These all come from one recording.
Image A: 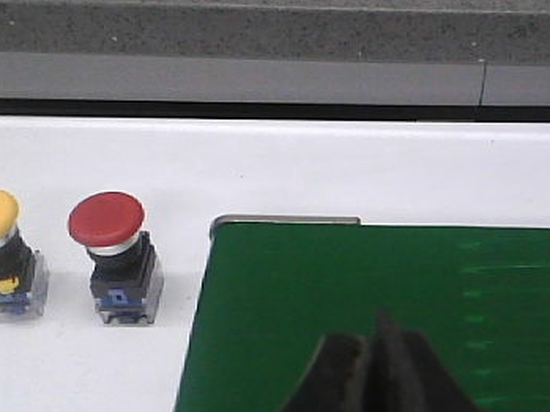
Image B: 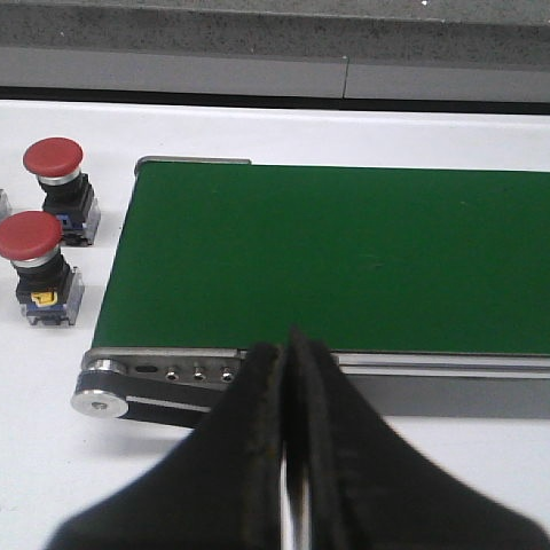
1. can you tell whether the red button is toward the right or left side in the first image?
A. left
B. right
A
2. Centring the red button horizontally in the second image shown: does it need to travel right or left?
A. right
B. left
A
